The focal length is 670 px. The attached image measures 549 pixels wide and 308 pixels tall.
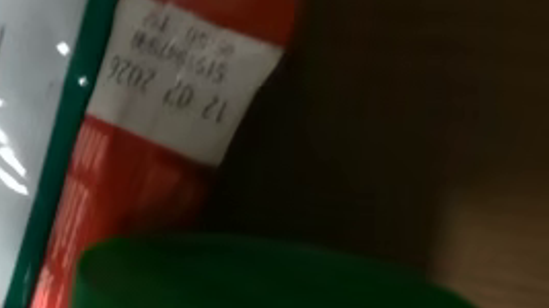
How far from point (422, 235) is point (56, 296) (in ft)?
0.249

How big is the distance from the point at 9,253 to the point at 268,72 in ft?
0.206

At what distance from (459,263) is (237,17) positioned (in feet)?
0.219

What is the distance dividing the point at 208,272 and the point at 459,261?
5.8 centimetres

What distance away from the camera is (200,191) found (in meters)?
0.129

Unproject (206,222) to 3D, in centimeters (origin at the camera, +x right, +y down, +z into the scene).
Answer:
(-1.4, 1.4, 13.9)

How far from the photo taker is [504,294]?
0.470ft

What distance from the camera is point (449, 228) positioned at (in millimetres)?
141

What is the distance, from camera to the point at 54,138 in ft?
0.418

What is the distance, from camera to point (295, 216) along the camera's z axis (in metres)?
0.140

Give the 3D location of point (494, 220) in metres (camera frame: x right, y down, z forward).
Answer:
(0.043, 0.014, 0.142)

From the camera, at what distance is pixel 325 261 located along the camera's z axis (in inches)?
5.05

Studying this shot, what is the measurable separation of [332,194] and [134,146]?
0.137 feet

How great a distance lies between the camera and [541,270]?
0.143 meters

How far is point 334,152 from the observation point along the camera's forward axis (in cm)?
13.9

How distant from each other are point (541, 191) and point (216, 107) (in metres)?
0.067

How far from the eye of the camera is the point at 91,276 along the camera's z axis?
9.8 cm

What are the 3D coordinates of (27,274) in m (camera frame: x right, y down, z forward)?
(-0.050, 0.024, 0.130)
